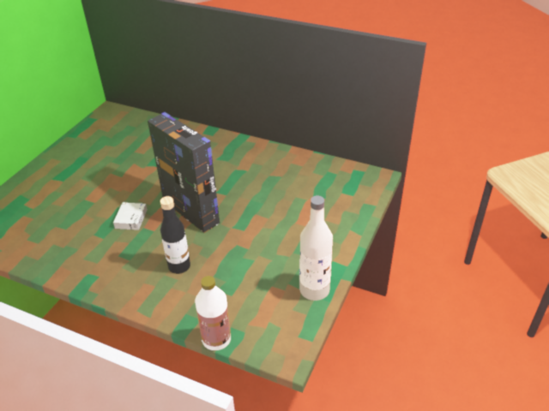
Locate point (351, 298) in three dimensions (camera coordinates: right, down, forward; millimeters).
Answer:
(293, 355, 2239)

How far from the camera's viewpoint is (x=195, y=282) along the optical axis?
1.52 m

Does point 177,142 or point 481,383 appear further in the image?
point 481,383

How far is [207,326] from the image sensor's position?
130.9 cm

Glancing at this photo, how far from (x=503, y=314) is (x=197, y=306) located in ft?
4.44

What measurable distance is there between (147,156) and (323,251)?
837 mm

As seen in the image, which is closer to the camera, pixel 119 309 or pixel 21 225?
pixel 119 309

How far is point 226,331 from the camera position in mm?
1343

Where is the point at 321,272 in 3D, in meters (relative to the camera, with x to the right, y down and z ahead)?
(0.112, 0.161, 1.404)

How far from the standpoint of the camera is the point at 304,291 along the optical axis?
1.46 meters

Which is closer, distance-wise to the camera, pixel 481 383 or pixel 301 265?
pixel 301 265

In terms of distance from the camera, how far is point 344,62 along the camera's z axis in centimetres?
168.7

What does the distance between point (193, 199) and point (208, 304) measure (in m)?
0.42

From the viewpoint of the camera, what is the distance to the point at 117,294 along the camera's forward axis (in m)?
1.50

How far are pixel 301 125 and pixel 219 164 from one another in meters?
0.29

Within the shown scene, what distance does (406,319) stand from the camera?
2.16 metres

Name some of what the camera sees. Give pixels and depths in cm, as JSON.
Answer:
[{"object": "box", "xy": [185, 170], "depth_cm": 155.3}]

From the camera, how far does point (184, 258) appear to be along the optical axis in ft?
4.99
